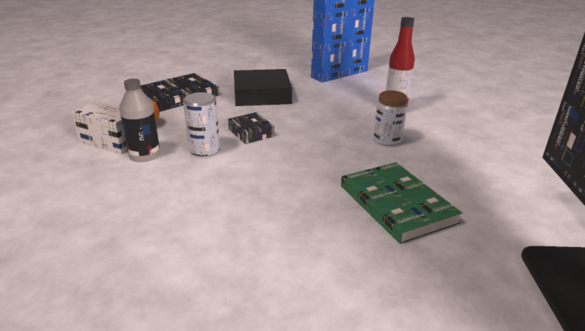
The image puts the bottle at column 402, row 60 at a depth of one hundred nine centimetres.
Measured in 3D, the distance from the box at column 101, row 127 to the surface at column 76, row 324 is forty-eight centimetres.
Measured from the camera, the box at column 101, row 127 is ninety-six centimetres away.
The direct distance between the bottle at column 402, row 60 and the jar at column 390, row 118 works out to twenty centimetres.
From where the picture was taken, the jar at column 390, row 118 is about ninety-eight centimetres away.
